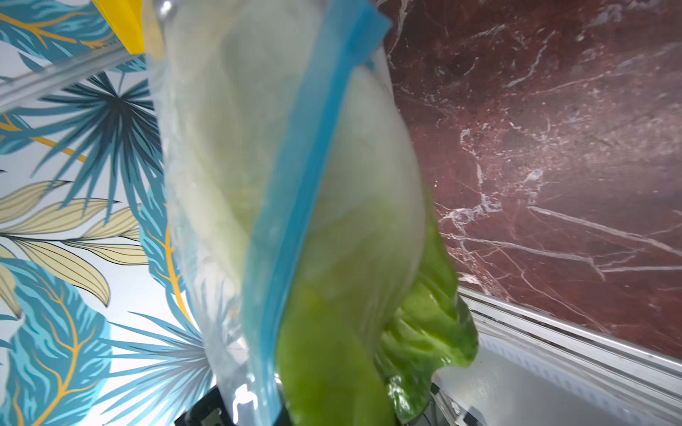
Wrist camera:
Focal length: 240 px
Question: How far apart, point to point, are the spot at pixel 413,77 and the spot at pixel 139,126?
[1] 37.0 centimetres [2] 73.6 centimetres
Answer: 2

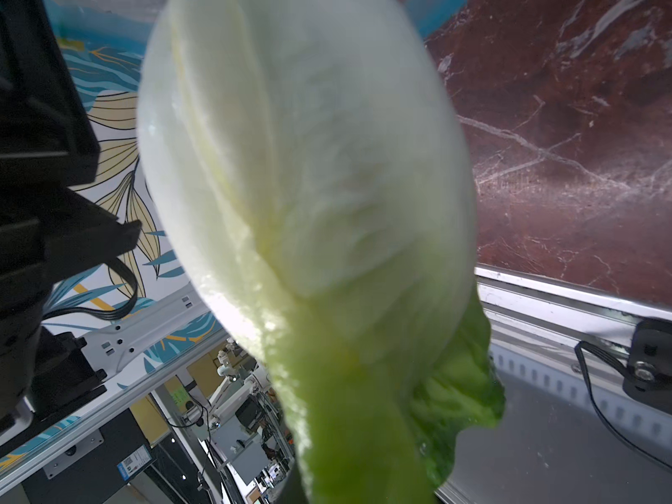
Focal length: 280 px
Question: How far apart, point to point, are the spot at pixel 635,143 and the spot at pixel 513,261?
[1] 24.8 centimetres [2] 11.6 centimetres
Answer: 2

